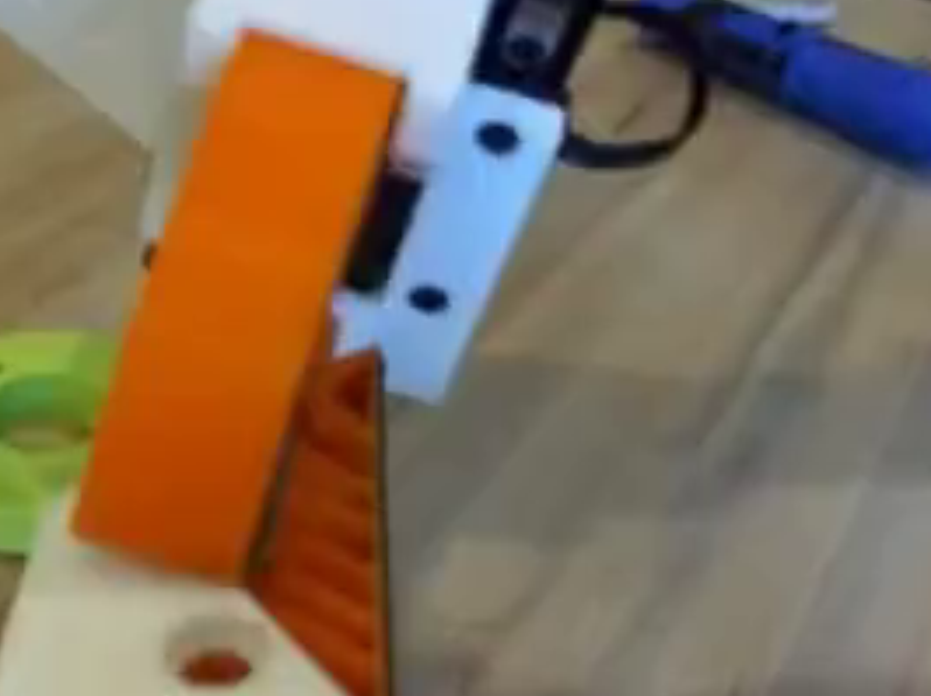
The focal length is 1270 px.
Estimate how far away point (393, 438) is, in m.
0.434
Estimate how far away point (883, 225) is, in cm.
60.6
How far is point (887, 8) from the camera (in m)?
0.848
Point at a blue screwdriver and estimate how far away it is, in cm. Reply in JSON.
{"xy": [866, 96], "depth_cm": 64.9}
